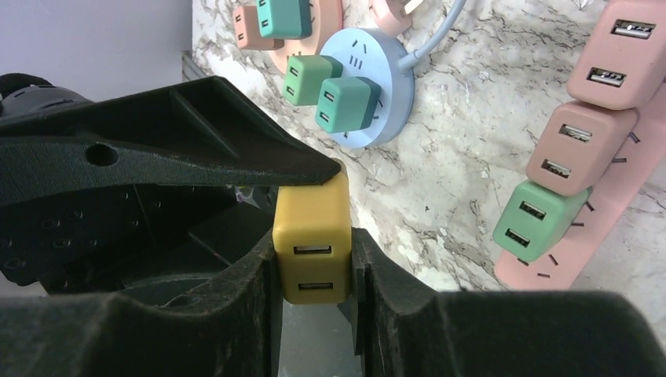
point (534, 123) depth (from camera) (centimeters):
22.8
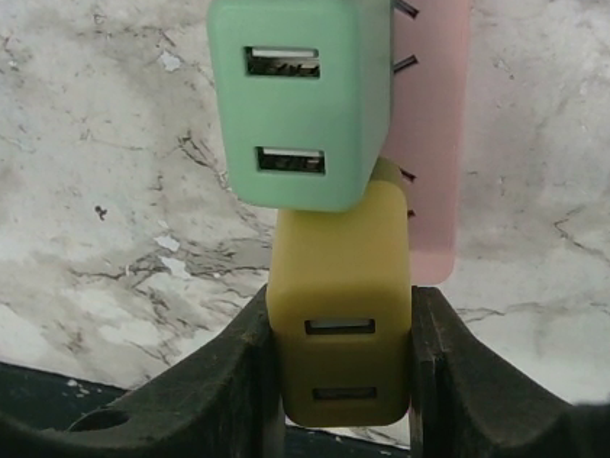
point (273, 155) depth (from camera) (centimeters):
11.7
